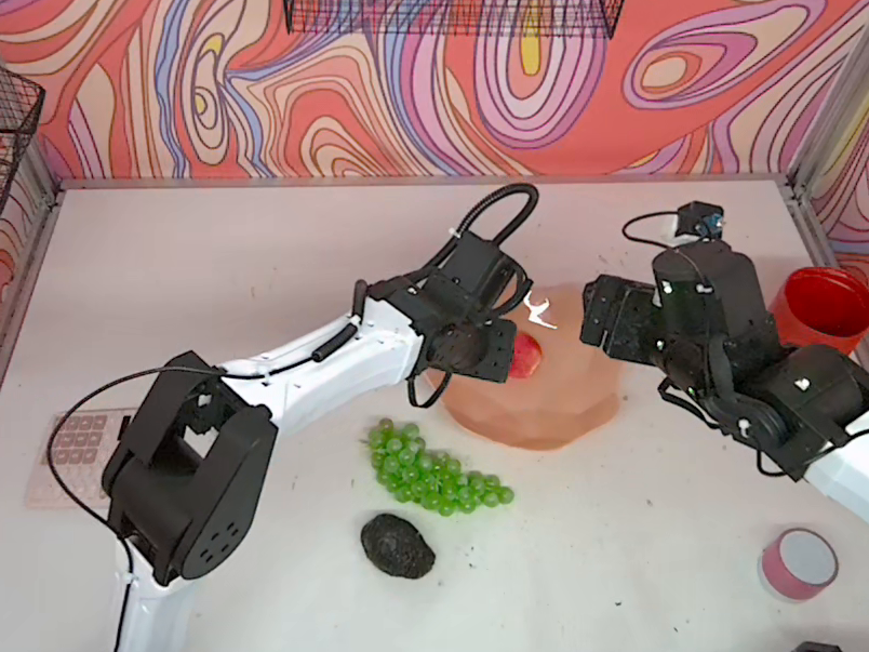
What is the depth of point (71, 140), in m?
1.204
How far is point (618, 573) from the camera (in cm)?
86.1
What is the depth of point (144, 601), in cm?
56.1
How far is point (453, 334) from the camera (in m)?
0.685
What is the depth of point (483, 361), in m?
0.834
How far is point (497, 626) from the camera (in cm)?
82.7
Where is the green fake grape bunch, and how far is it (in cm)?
(403, 464), 87.8 cm
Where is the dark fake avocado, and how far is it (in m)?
(389, 540), 0.828 m
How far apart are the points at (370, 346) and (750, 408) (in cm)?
27.4
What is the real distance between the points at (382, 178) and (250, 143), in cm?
21.5
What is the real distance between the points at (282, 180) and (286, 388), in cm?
76.1
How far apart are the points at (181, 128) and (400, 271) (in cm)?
40.2
